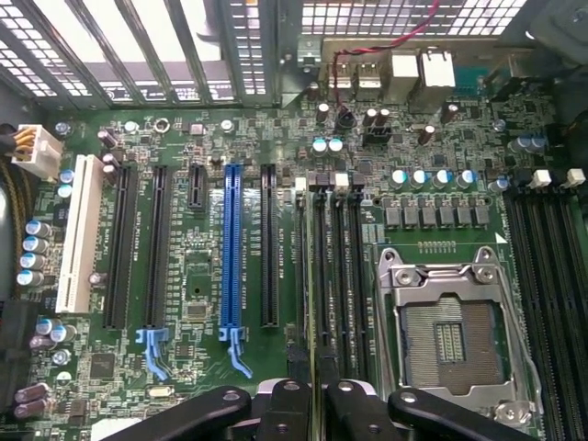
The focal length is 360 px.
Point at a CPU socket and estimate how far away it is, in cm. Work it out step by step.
Location: (450, 335)
Opposite edges: (376, 339), (523, 336)
Apparent size = sqrt((523 - 376)**2 + (339 - 336)**2) = 147 px
Actual size ~ 7.8 cm
Depth = focal length * actual size / apparent size = 360 * 7.8 / 147 = 19.1 cm
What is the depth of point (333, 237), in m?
0.206
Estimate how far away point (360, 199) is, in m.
0.203
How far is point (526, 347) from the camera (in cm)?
19.3
